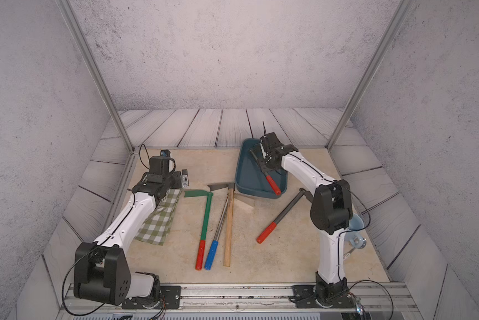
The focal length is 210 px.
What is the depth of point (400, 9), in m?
0.741
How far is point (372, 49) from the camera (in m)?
0.860
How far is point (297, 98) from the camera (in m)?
1.038
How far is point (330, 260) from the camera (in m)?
0.610
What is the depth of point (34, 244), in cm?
62.2
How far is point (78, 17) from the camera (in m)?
0.772
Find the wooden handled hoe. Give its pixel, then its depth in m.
(215, 185), 1.039 m
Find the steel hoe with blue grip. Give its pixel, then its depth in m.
(212, 249), 0.851 m
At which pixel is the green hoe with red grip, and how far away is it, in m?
(201, 250), 0.836 m
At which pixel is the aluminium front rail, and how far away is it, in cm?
(371, 298), 75.9 cm
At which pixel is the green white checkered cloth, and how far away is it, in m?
(156, 230), 0.907 m
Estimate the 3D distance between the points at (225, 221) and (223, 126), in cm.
52.2
